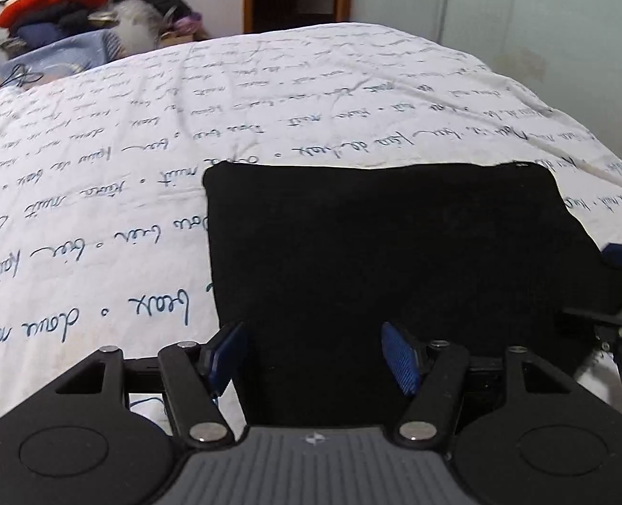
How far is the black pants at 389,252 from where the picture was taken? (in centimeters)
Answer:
19.5 centimeters
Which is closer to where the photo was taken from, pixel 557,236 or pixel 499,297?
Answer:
Pixel 499,297
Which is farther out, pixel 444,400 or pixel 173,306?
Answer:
Pixel 173,306
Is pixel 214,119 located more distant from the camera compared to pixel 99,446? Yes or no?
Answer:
Yes
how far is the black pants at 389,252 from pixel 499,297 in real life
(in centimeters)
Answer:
6.8 centimeters
